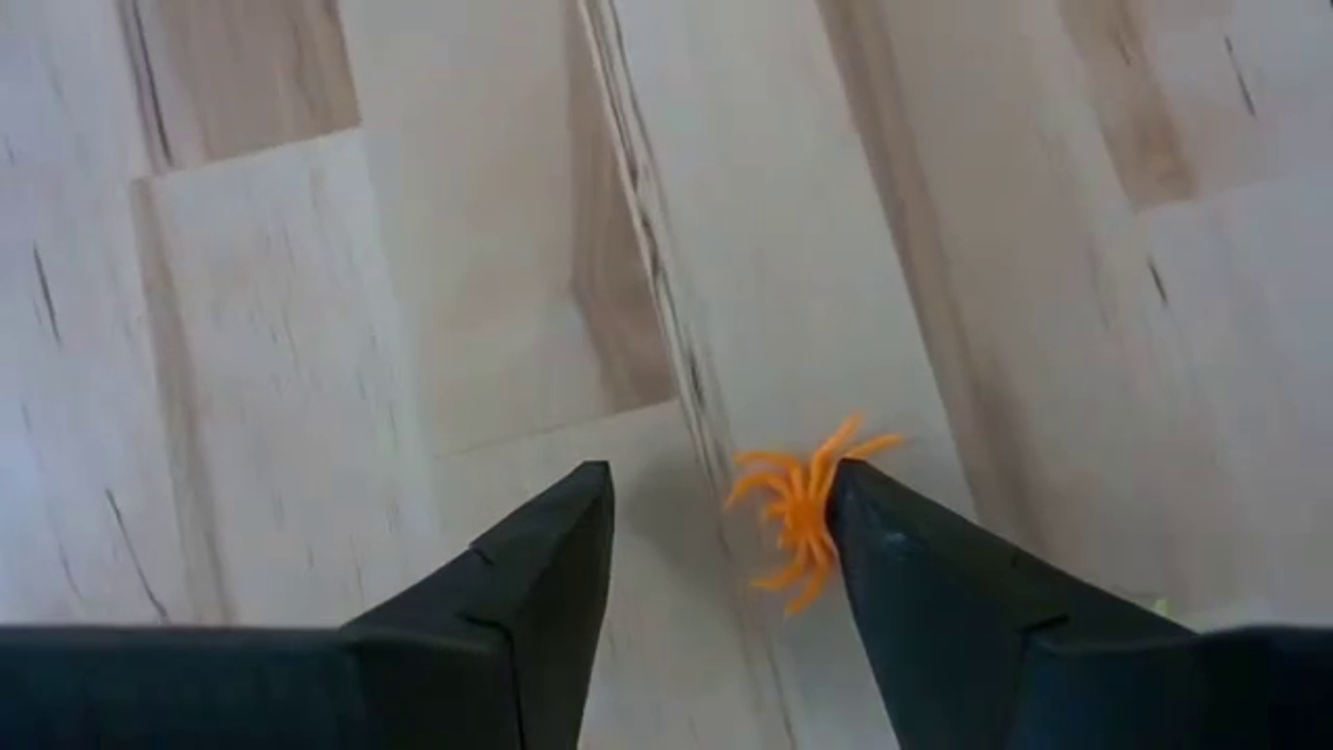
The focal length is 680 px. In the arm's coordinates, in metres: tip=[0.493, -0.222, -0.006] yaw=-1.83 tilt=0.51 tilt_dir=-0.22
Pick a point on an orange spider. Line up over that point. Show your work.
Orange spider: pixel (802, 507)
Spot straight below the gripper: (733, 498)
Offset right in the image ≈ 0.011 m
Offset up in the image ≈ -0.001 m
Image right, in the arm's axes = (cos(yaw), sin(yaw)) = (cos(-1.83), sin(-1.83)) = (-0.256, -0.967)
Image up, in the arm's axes = (-sin(yaw), cos(yaw)) = (0.967, -0.256)
Move = offset right · image right + offset up · image up = 0.011 · (-0.256, -0.967) + (-0.001) · (0.967, -0.256) = (-0.004, -0.010) m
Target = tip + move = (0.493, -0.222) + (-0.004, -0.010) = (0.489, -0.232) m
Distance to move = √((-0.004)² + (-0.010)²) = 0.011 m
Lined up before the move (within 0.02 m)? 0.011 < 0.02, so yes
